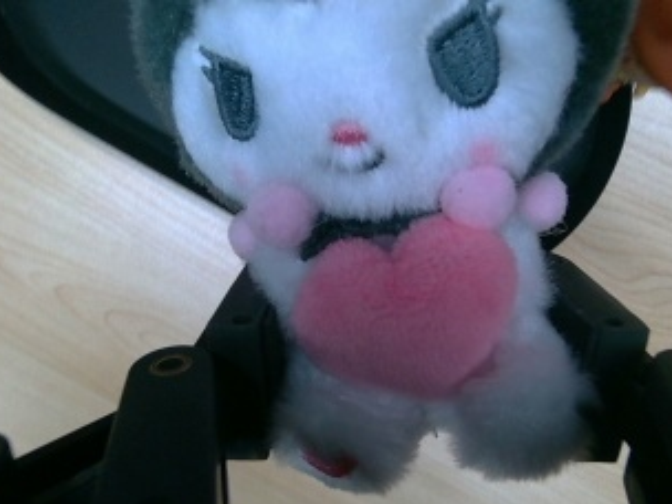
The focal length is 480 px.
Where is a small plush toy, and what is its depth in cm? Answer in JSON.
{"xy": [374, 116], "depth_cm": 5.7}
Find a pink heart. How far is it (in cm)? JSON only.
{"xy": [401, 312], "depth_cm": 6.2}
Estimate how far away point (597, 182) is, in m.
0.190
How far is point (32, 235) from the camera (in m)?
0.247
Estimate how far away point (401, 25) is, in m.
0.053
